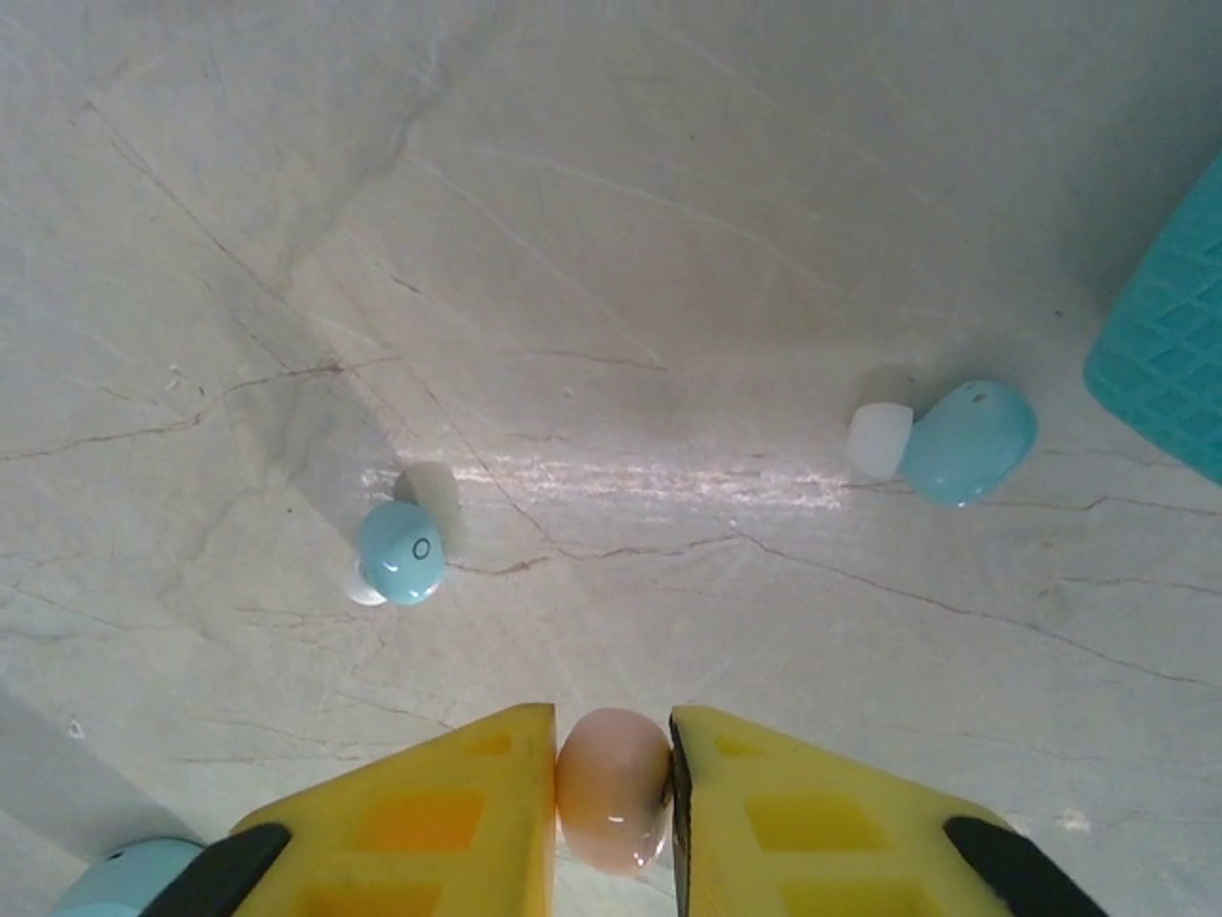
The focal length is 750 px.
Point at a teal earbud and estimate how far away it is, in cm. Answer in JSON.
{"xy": [401, 554], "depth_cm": 14.4}
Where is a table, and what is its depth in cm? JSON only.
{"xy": [631, 230], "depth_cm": 11.9}
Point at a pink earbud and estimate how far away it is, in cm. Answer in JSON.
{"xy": [611, 789], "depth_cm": 8.6}
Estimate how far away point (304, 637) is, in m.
0.18
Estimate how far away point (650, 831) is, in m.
0.09
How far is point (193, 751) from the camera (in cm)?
21.2
